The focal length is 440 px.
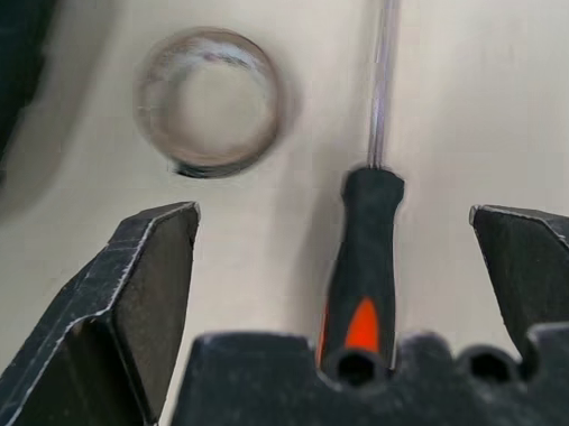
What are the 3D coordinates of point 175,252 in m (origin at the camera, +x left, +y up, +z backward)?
(0.020, -0.007, -0.085)

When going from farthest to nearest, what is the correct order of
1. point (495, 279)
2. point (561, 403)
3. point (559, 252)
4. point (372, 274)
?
point (372, 274), point (495, 279), point (559, 252), point (561, 403)

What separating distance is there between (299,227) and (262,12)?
0.087 m

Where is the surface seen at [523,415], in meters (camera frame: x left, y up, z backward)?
(-0.027, -0.023, -0.049)

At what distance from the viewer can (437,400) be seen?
52 mm

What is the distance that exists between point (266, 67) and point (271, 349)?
0.443 feet

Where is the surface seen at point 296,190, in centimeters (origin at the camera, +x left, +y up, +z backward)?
(-0.5, 0.9, -16.4)

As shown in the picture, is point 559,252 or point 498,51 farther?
point 498,51

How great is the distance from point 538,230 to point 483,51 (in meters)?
0.125

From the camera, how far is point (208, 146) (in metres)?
0.166

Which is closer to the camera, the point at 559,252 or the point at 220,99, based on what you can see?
the point at 559,252

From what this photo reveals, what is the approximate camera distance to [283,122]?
0.169m

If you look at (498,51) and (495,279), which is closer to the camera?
(495,279)

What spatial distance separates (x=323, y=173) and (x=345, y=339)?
64mm

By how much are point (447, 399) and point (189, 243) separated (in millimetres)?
60

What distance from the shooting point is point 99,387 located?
6.2 cm

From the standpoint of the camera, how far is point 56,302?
64 millimetres

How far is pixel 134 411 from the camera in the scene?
68mm

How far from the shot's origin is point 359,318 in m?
0.130

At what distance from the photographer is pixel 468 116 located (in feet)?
0.555

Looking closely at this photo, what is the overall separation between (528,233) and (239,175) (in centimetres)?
10.7

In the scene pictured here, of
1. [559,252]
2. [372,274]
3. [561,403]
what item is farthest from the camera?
[372,274]

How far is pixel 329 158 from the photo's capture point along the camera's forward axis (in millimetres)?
166
